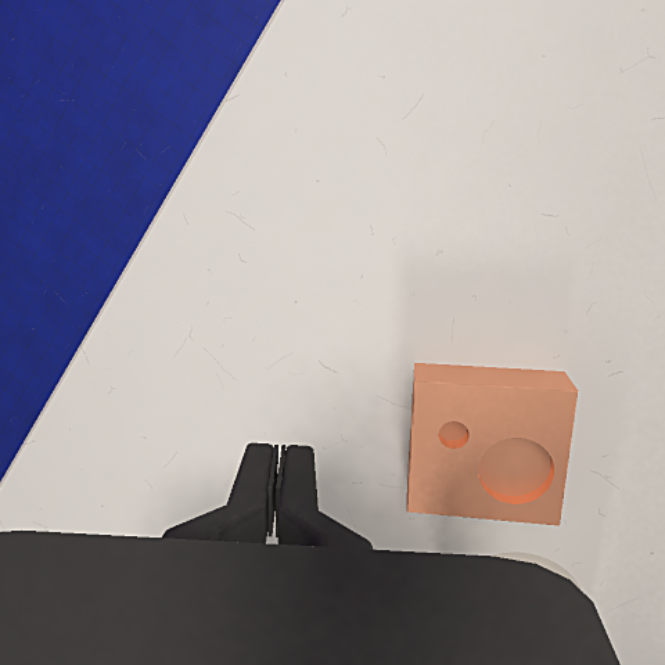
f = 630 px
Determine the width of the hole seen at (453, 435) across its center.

around 1.3 cm

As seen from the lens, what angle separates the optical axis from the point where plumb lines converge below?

around 17 degrees

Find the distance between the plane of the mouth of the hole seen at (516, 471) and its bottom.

around 0.7 cm

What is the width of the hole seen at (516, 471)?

around 3.2 cm

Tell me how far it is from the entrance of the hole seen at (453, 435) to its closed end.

around 0.8 cm

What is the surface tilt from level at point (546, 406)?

around 0 degrees

